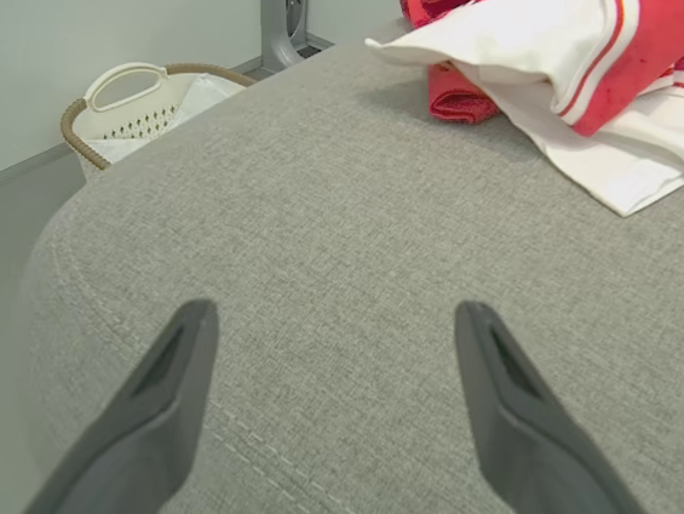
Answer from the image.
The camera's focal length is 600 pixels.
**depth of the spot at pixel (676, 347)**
20.2 cm

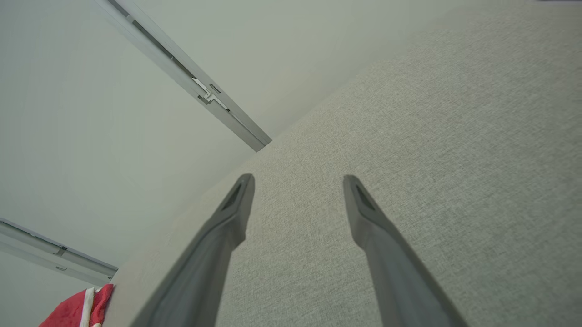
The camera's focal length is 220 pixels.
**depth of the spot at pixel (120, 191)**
81.7 cm

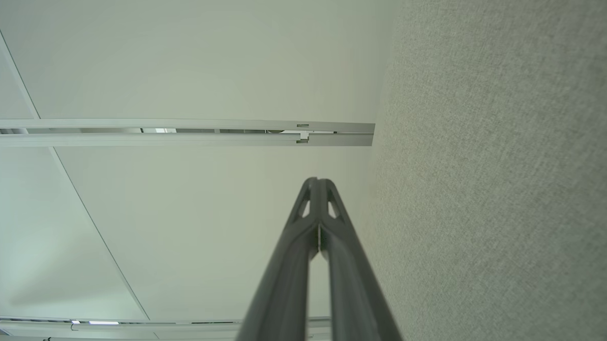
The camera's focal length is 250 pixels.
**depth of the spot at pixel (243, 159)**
67.1 cm

